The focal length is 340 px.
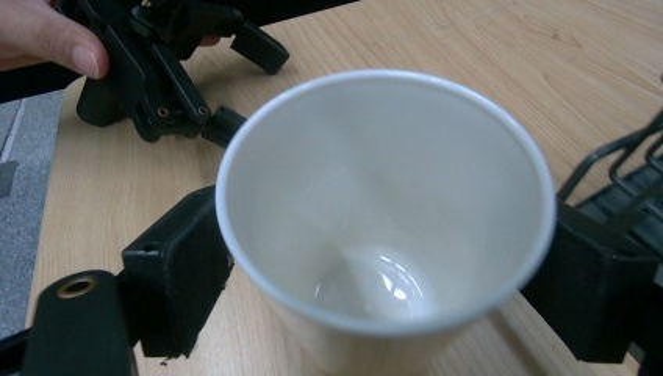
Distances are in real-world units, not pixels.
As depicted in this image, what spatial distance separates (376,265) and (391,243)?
0.041 feet

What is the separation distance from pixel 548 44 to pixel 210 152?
28.0cm

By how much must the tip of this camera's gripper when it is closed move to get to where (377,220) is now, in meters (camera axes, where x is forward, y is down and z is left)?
(0.024, 0.006, -0.010)

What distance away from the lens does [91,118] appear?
9.44 inches

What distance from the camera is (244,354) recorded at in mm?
148

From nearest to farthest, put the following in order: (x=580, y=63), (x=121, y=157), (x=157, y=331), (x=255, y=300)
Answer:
(x=157, y=331) → (x=255, y=300) → (x=121, y=157) → (x=580, y=63)

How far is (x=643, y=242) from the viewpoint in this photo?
5.66 inches

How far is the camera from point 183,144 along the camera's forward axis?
232 millimetres

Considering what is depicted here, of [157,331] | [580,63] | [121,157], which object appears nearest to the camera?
[157,331]

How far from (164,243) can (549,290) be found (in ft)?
0.27

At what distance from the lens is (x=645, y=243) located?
0.471ft

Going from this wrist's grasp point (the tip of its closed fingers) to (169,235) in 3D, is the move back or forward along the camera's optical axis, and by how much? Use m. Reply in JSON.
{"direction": "back", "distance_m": 0.046}

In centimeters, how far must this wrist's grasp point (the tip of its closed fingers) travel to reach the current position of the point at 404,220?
2.7

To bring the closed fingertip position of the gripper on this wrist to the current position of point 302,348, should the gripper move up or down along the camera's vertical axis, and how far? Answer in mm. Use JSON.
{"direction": "down", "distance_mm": 64}

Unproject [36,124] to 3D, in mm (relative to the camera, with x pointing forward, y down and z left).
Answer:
(1137, -212, 992)

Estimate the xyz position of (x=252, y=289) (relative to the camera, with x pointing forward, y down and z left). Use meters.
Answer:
(0.167, 0.050, 0.038)

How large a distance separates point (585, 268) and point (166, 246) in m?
0.08

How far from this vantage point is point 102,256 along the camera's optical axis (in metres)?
0.18

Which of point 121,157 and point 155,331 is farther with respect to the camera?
point 121,157

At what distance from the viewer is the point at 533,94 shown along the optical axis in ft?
0.79

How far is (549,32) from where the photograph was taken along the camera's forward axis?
0.941 ft

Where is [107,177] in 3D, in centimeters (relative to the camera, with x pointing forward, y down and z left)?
(21.9, -0.6, 14.5)

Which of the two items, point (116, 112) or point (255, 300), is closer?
point (255, 300)

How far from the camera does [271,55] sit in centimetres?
26.1

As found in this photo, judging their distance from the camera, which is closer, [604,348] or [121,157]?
[604,348]

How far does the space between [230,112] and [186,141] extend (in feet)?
0.20

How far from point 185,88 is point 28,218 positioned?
3.433 feet
